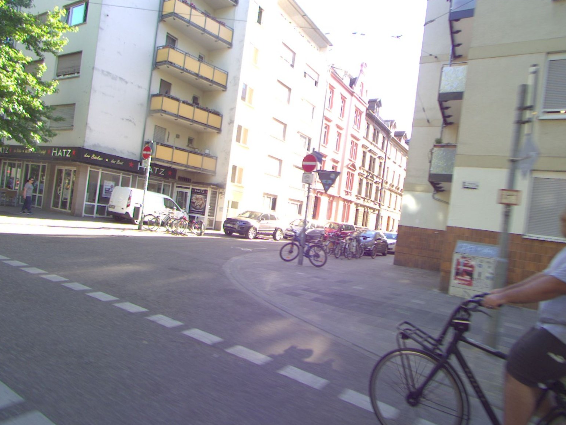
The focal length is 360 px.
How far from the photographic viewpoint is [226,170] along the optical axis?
23.9m

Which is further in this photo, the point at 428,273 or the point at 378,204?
the point at 378,204

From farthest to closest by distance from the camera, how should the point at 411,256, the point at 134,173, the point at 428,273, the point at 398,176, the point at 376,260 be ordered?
the point at 398,176, the point at 134,173, the point at 376,260, the point at 411,256, the point at 428,273

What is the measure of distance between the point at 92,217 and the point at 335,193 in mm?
23804

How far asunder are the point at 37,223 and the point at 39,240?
5524mm

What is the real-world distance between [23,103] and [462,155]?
18217mm

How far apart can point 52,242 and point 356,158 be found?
1368 inches

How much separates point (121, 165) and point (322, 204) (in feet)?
64.9

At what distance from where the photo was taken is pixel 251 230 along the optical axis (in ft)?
67.6

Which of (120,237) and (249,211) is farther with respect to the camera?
(249,211)

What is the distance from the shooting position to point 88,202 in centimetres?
2063

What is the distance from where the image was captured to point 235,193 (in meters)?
25.5

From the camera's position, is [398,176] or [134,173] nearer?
[134,173]

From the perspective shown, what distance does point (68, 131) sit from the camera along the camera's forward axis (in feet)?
66.2

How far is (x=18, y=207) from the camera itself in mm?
20467

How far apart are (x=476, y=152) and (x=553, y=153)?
64.8 inches

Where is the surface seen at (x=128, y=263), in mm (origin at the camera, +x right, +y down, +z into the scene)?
(-3494, 1110, 8412)

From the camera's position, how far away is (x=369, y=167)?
44996 mm

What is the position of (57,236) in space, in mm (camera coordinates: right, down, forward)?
(-7228, 740, 12053)

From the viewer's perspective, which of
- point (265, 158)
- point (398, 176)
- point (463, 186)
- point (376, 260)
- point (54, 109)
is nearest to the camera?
point (463, 186)

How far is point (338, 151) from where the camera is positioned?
37401 mm

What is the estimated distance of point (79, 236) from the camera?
41.3 feet

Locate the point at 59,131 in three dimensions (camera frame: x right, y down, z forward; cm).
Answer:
(-1228, -428, 2077)
